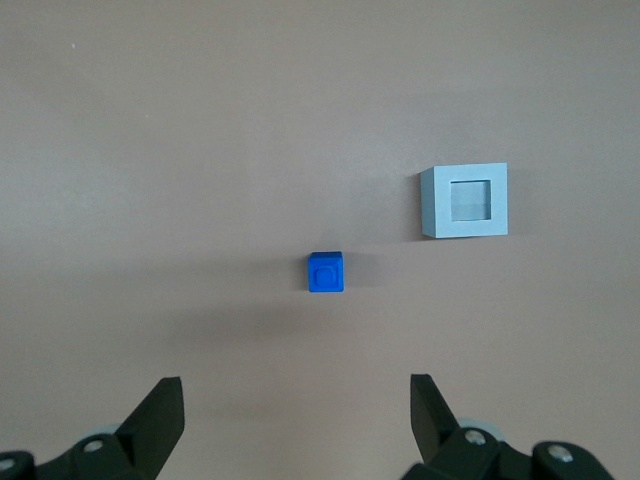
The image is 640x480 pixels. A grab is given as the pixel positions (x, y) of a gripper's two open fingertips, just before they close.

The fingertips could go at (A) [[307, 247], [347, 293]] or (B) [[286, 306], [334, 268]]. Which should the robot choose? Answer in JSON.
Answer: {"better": "A", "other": "finger_hits_object"}

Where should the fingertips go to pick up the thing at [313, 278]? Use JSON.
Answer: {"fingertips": [[302, 272], [350, 271]]}

